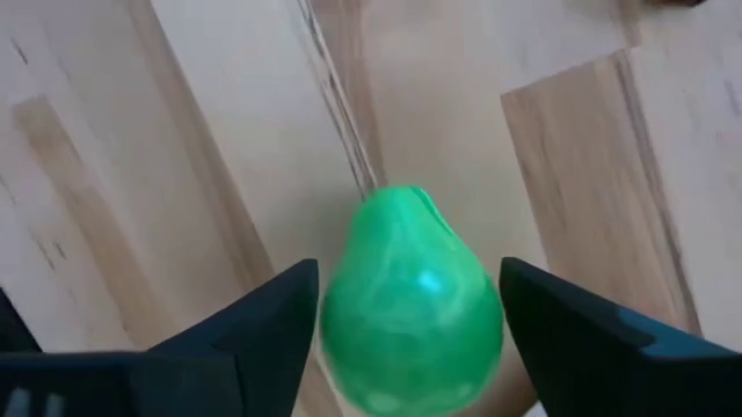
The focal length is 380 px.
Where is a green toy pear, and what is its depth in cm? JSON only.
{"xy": [413, 307], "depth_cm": 8.6}
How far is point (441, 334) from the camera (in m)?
0.09
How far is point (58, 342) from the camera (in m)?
0.14
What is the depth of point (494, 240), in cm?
12.6
